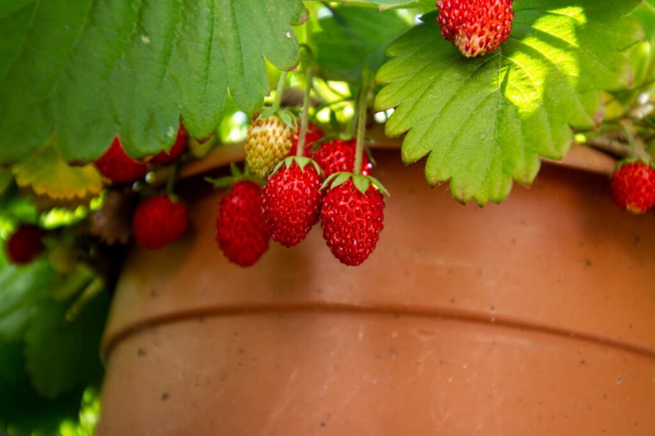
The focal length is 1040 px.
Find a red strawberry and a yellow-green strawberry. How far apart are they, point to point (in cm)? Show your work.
Red strawberry: at (292, 201), depth ≈ 21.1 cm
Yellow-green strawberry: at (267, 144), depth ≈ 22.3 cm
Gap across the image ≈ 1.4 cm
Depth gap = 22.3 - 21.1 = 1.2 cm
Straight-line distance = √(gap across the image² + depth gap²) = √(1.4² + 1.2²) = 1.8 cm
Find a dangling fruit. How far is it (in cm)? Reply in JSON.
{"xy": [352, 217], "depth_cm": 20.7}
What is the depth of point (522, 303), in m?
0.23
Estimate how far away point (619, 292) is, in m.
0.24
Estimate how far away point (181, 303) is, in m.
0.25
